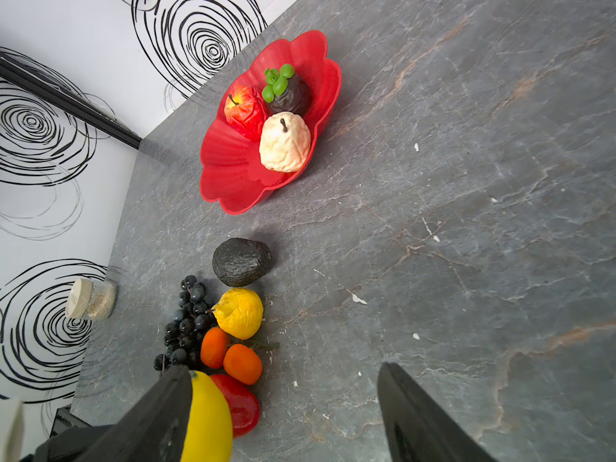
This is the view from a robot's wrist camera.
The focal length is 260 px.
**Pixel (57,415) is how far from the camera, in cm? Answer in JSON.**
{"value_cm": 55.2}

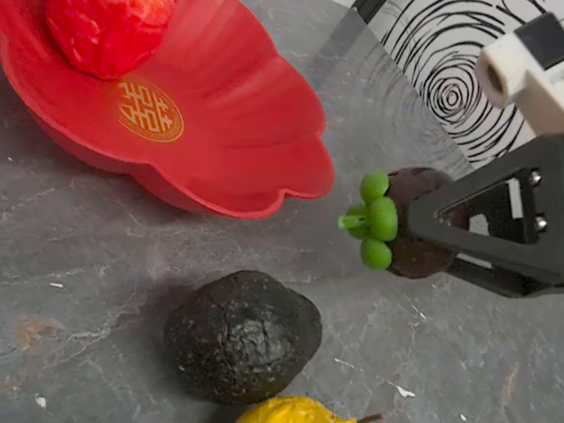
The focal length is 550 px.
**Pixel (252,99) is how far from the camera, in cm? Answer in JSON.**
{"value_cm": 42.9}

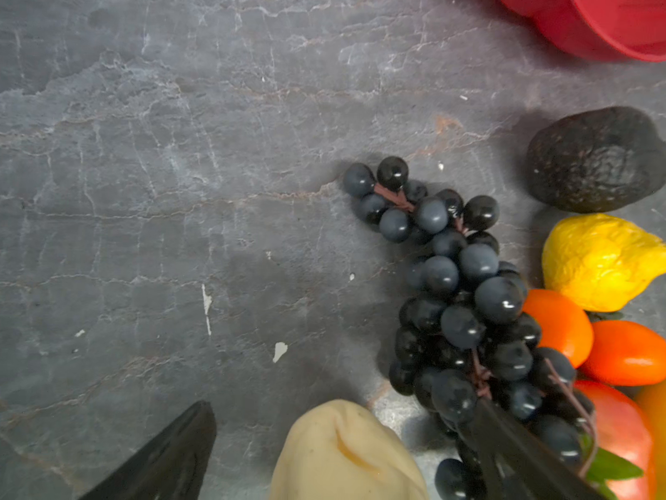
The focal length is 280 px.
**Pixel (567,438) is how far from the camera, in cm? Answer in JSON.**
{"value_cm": 10.5}

